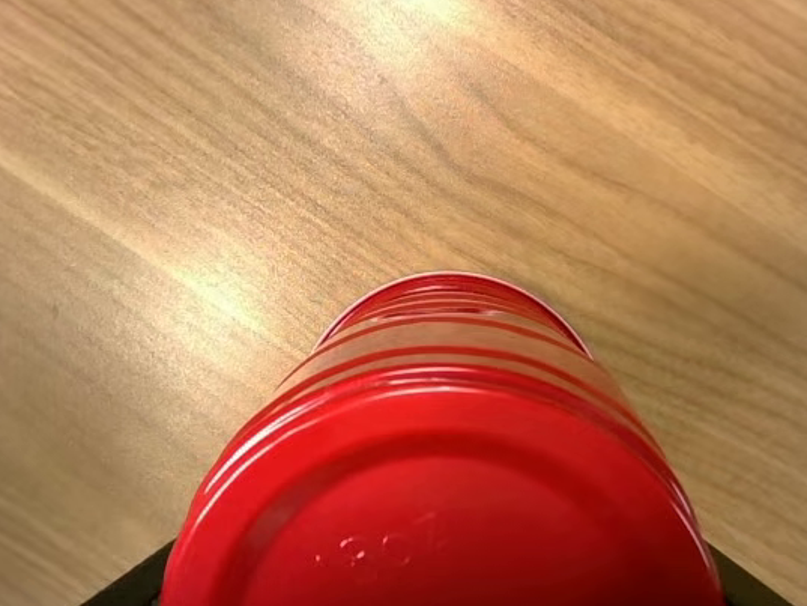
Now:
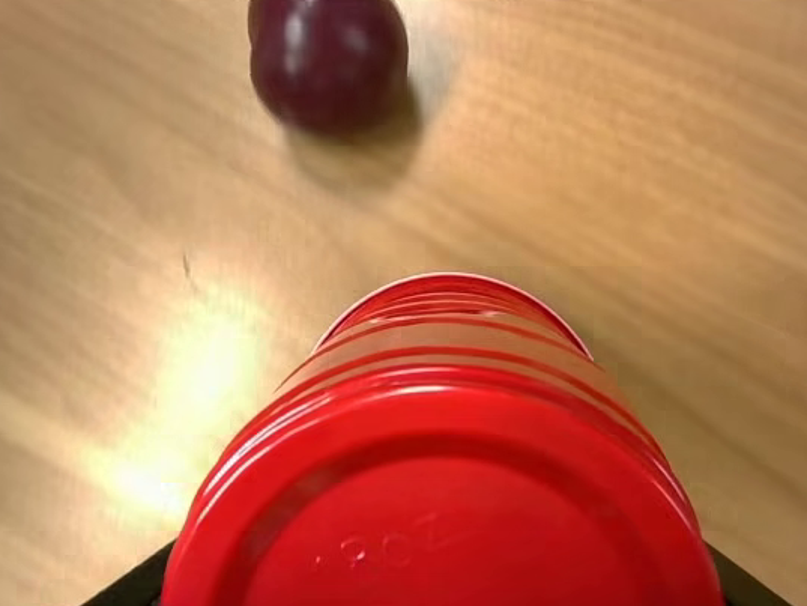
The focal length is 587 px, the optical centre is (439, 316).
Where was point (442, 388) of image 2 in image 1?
moved
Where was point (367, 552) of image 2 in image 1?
moved
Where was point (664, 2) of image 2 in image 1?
out of view
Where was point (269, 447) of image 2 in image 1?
on the gripper
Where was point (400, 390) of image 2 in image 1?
moved
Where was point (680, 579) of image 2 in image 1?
on the gripper
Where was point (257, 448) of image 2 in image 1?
on the gripper
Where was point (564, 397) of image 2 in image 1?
on the gripper
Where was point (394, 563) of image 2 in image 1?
moved
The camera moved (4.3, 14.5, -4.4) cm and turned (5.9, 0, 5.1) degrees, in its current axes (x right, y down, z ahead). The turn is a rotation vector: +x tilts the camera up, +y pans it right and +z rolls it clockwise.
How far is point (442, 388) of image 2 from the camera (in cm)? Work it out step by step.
In image 1: it moved, so can't triangulate
Depth ≈ 6.3 cm
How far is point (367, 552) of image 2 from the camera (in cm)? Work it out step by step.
In image 1: it moved, so can't triangulate
Depth ≈ 6.6 cm
